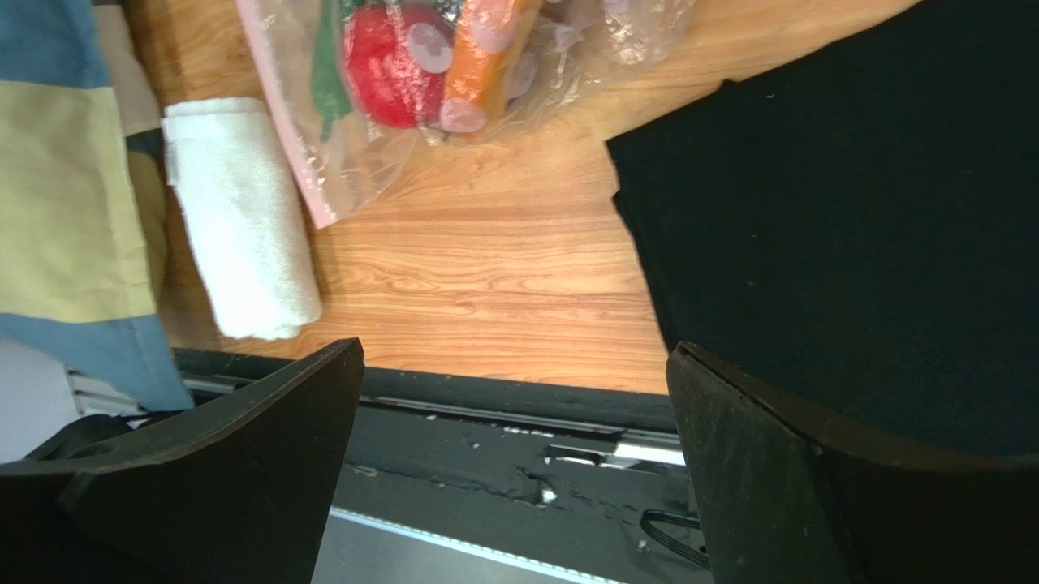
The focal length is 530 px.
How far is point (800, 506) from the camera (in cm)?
7.8
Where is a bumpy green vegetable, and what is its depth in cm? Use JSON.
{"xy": [334, 106], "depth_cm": 33.9}
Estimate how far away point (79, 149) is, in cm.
42.3
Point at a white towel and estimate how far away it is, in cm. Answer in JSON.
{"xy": [229, 173], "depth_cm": 38.9}
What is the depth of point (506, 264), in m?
0.370
